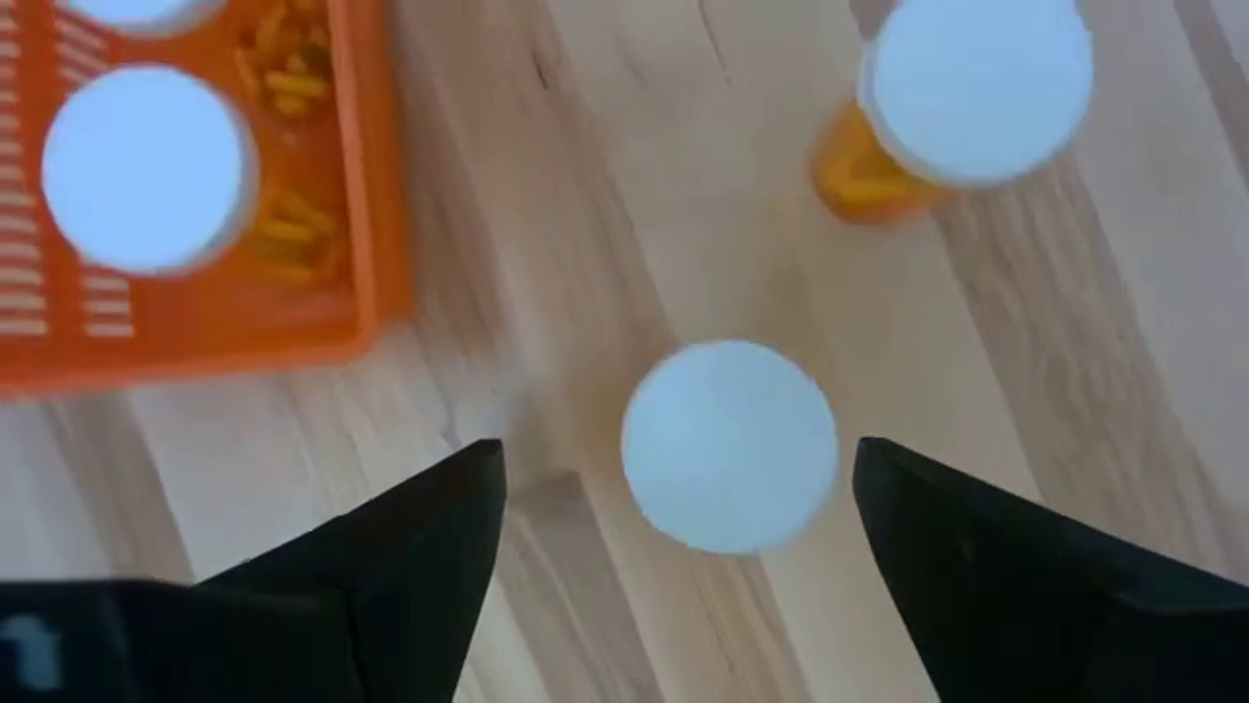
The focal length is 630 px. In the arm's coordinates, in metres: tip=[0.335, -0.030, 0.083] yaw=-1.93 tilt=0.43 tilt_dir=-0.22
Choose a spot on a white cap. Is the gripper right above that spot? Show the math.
White cap: at (732, 448)
Where the gripper would land: (685, 457)
Offset right in the picture ~ 0.010 m
Offset up in the picture ~ 0.002 m
Picture right, in the arm's axes = (cos(yaw), sin(yaw)) = (cos(-1.93), sin(-1.93)) = (-0.352, -0.936)
Picture up, in the arm's axes = (-sin(yaw), cos(yaw)) = (0.936, -0.352)
Move = offset right * picture right + offset up * picture up = 0.010 * (-0.352, -0.936) + 0.002 * (0.936, -0.352) = (-0.002, -0.010) m
Goal = tip + move = (0.335, -0.030) + (-0.002, -0.010) = (0.333, -0.040) m
Length of the move = sqrt((-0.002)**2 + (-0.010)**2) = 0.010 m
Lined up (within 0.02 m)? 0.010 < 0.02, so yes
